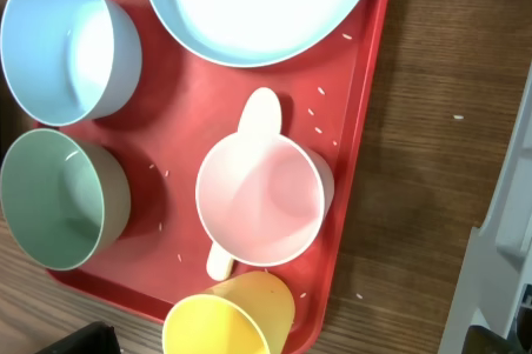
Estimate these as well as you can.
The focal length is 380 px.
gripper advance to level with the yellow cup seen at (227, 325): 15.8 centimeters
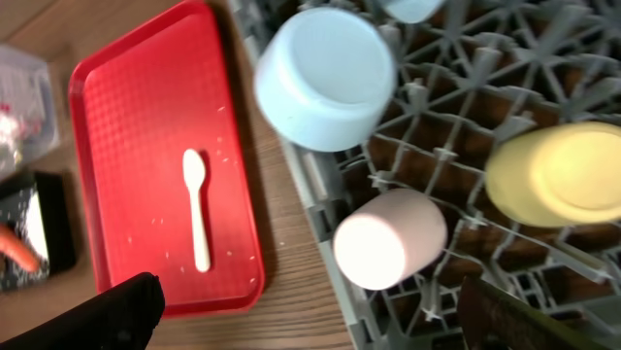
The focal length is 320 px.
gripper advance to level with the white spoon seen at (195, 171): 30.0 centimeters
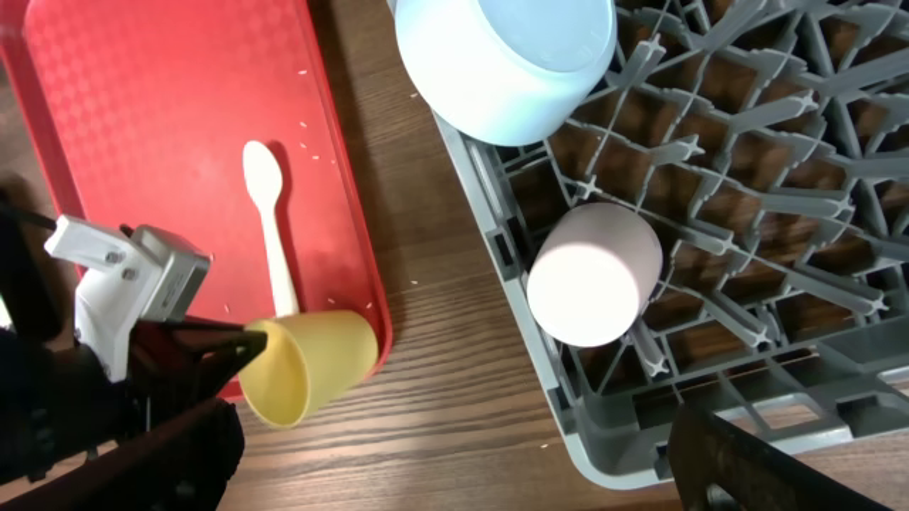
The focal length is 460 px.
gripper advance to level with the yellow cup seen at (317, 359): 17.2 centimeters
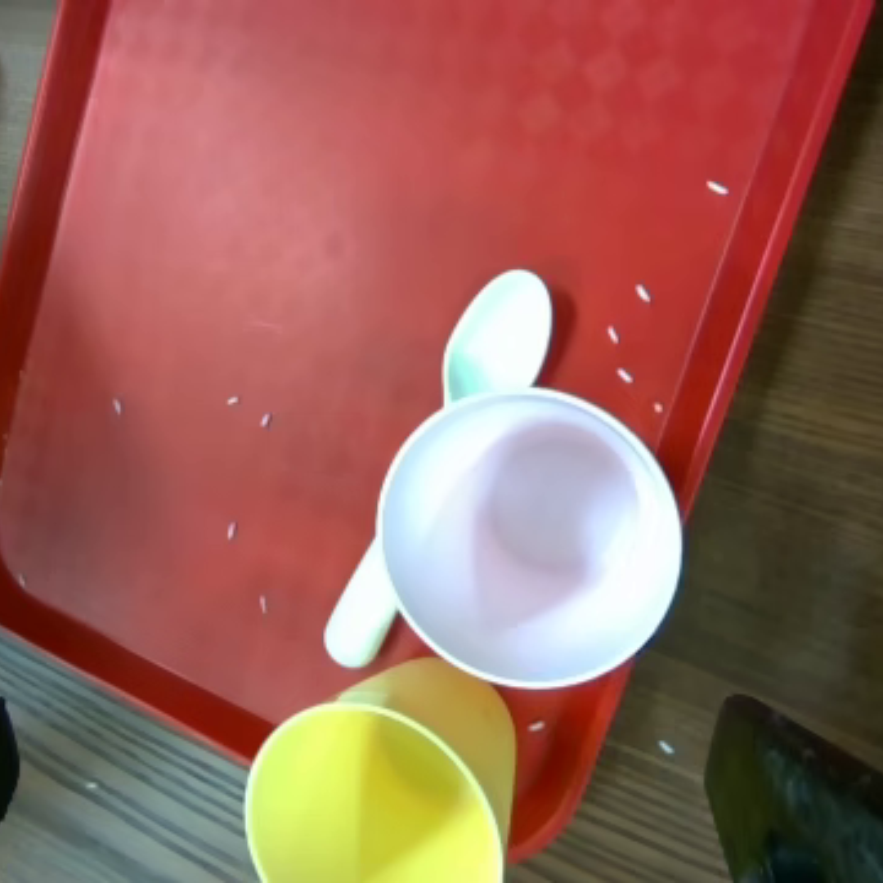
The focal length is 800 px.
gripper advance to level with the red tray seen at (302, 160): 25.6 centimeters
